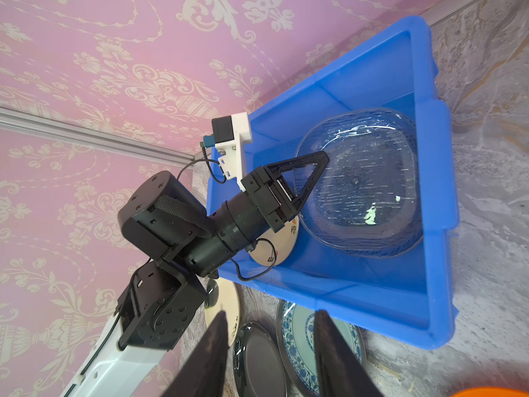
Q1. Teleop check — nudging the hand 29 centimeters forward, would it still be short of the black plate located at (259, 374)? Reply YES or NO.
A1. NO.

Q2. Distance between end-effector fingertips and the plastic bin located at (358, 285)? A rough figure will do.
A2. About 8 inches.

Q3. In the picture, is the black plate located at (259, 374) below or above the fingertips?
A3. In the picture, the black plate located at (259, 374) is below the fingertips.

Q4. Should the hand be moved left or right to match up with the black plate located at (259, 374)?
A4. Left, as far as I can tell.

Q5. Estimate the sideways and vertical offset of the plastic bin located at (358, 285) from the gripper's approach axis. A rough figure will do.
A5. Go 4 inches right and 5 inches down.

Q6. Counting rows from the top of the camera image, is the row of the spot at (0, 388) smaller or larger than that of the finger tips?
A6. The row number is larger for the spot at (0, 388).

